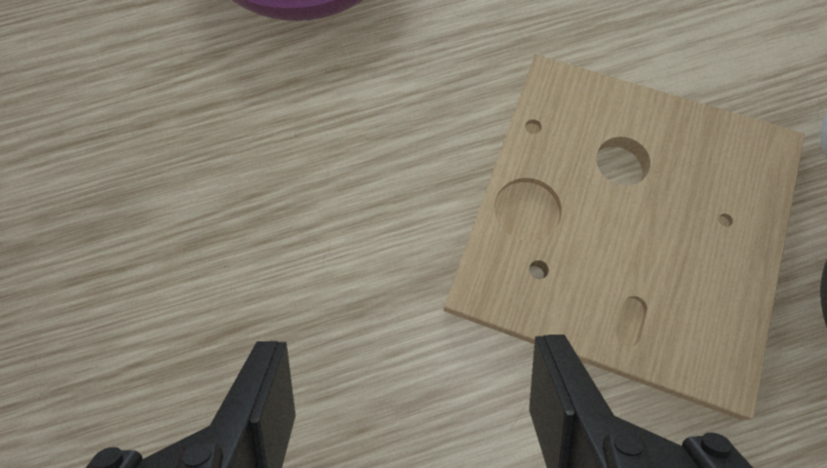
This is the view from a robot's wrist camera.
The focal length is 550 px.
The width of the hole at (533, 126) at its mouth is 0.8 centimeters.
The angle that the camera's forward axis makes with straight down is 18°.
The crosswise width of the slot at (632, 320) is 1.0 centimeters.
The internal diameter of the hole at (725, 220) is 0.6 centimeters.
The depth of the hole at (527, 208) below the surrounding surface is 0.5 centimeters.
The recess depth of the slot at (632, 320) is 0.4 centimeters.
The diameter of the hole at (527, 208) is 3.0 centimeters.
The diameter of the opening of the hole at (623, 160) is 2.5 centimeters.
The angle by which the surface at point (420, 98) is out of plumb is 90°.
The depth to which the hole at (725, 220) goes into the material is 0.3 centimeters.
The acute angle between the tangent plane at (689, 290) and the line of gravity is 90°.
